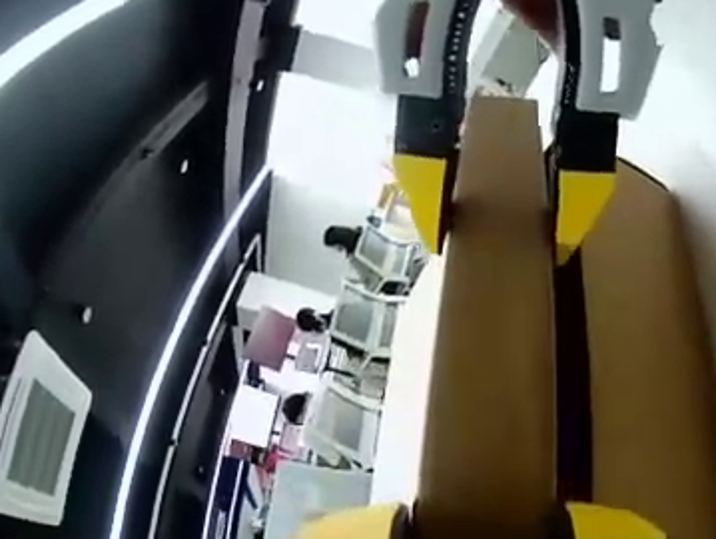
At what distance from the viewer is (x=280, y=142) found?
5375mm

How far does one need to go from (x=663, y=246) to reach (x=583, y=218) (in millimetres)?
106

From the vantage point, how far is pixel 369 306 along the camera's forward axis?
9.766ft

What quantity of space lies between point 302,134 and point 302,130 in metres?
0.056

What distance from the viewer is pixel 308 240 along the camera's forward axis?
5.953 m

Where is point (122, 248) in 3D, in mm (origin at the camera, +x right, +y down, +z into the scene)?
(-2045, -240, 3196)

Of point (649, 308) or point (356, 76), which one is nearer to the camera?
point (649, 308)

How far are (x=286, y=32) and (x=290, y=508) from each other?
4.853 metres

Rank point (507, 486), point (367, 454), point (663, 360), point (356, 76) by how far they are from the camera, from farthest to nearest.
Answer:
point (356, 76)
point (367, 454)
point (663, 360)
point (507, 486)

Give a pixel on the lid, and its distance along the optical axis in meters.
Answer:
(483, 498), 0.102 meters

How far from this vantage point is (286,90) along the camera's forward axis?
4.885 m

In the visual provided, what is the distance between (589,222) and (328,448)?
95.11 inches

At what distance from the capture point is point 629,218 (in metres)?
0.200

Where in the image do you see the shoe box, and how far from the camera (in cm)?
(653, 378), 14.3 cm

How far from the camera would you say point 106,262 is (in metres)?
3.015

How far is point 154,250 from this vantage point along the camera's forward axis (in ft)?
12.133

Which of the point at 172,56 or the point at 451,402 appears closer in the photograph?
the point at 451,402

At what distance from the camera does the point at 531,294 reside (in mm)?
138

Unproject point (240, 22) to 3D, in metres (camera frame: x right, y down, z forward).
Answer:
(-1.348, -2.496, 3.652)
